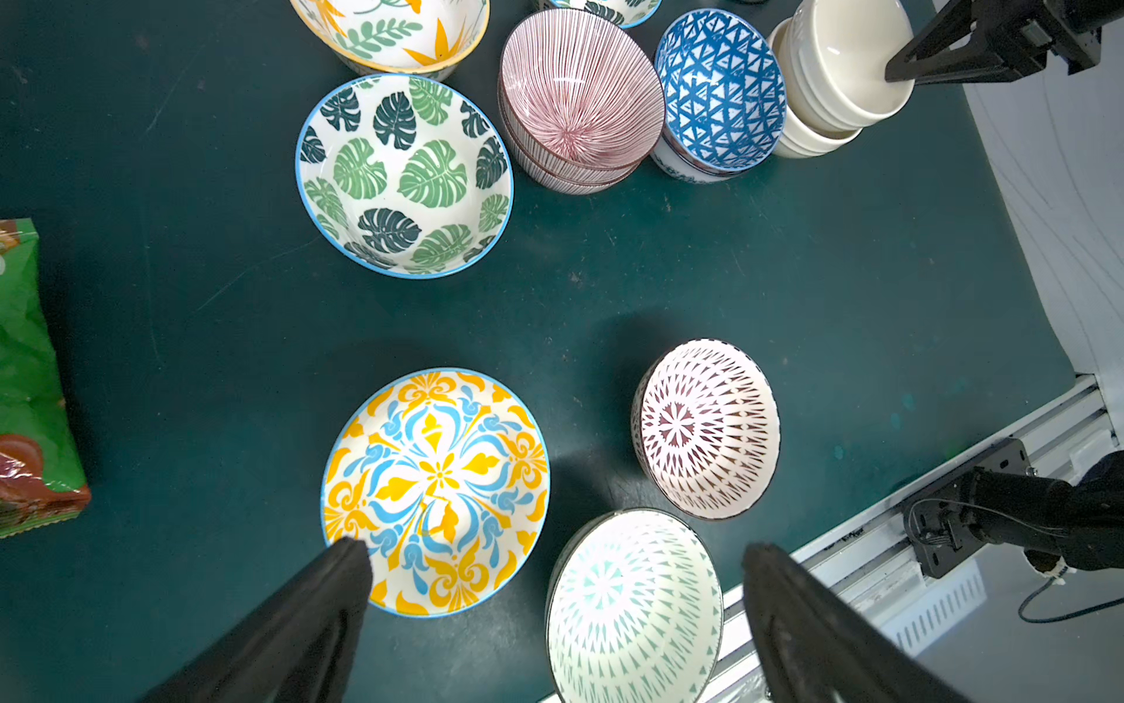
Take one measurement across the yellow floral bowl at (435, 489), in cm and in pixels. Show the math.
Real span ≈ 11.9 cm
Opposite edges: (369, 398), (506, 582)
Span in pixels = sqrt((506 - 369)^2 + (582 - 398)^2) = 229 px
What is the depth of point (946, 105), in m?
0.502
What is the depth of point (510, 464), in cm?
25.3
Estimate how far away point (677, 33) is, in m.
0.298
